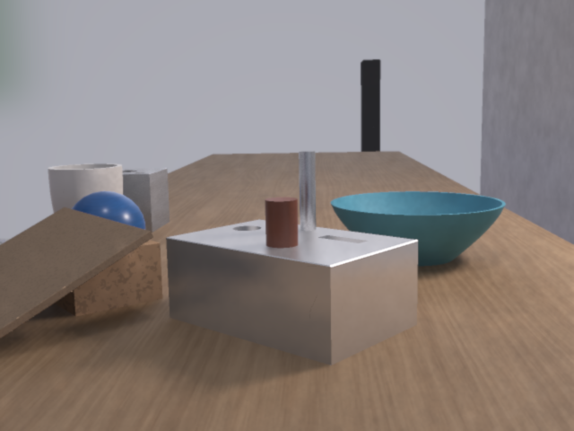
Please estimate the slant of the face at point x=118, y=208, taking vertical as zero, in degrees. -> 40
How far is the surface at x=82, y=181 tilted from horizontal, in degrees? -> 89
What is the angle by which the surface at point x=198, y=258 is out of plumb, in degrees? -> 0
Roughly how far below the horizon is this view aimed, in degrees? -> 9
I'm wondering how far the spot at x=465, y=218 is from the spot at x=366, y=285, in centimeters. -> 19
